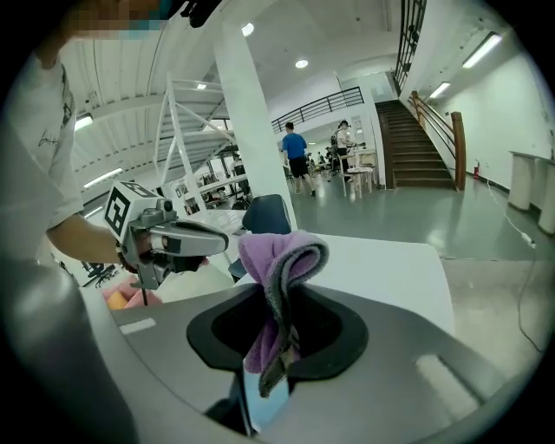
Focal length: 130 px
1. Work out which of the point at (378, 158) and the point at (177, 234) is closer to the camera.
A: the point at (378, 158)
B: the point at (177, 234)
B
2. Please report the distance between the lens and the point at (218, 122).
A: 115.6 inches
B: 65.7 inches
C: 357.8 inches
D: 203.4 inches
D
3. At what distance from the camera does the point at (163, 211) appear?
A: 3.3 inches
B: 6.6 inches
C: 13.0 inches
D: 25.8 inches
B
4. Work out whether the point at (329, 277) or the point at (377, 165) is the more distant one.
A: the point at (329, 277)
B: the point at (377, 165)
B
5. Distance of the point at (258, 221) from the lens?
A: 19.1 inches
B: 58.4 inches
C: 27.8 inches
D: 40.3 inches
D
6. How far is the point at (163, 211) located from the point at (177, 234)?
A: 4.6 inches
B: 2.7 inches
B
